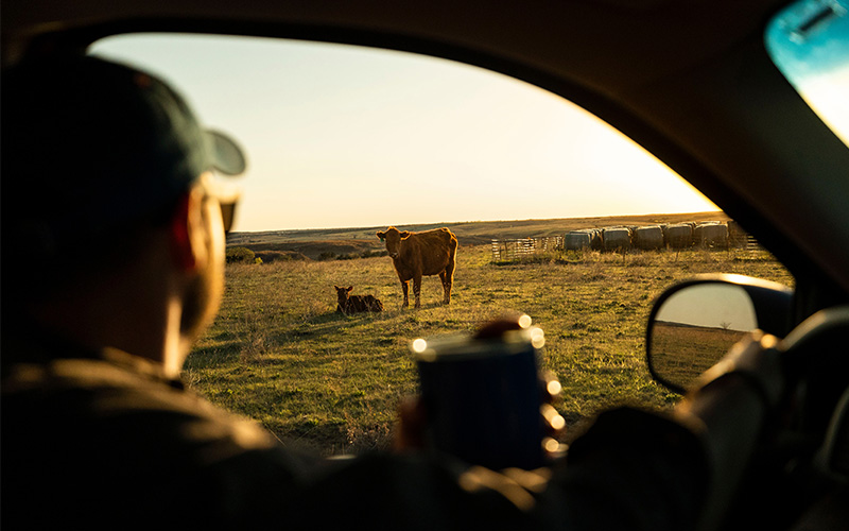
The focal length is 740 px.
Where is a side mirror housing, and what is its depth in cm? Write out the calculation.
Pixel: (710, 323)
Endpoints: (646, 355), (785, 286)
Size in pixels = √((785 - 646)² + (355 - 286)²) = 155 px
Physical size ≈ 23.0 cm
Distance from the camera = focal length × physical size / size in pixels = 740 × 23.0 / 155 = 109.8 cm
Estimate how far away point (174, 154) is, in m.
0.591
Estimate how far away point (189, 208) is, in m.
0.612
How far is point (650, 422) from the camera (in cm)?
53.3
